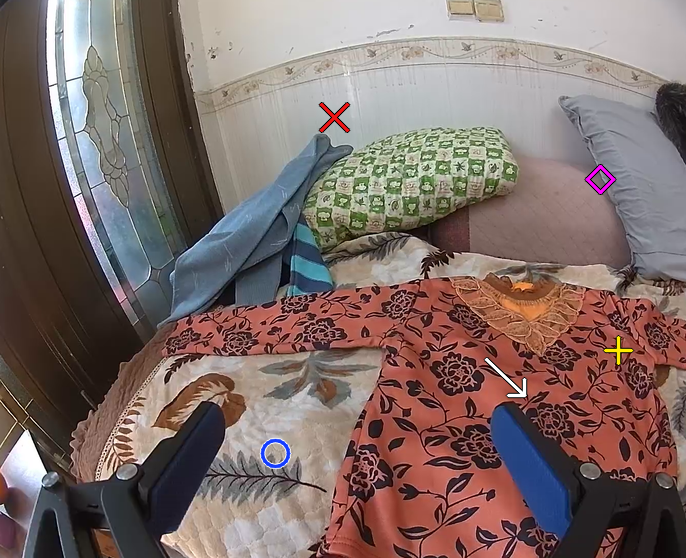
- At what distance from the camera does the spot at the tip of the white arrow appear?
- 33.9cm.
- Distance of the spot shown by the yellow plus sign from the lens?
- 35.9cm.
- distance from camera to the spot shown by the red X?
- 100.6cm.
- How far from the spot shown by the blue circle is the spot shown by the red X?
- 103.3cm.
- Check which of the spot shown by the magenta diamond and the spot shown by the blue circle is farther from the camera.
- The spot shown by the magenta diamond.
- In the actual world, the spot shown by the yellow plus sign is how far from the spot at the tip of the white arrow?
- 22.3cm.
